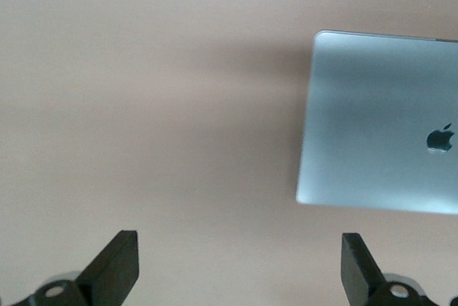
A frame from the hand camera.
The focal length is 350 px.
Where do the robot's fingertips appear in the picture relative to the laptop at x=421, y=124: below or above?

below

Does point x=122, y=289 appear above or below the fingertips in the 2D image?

below

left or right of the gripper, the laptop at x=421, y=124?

right

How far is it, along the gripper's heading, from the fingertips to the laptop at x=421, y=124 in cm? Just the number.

22.1

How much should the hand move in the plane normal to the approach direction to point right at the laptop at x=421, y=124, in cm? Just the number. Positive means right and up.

18.7, 2.5

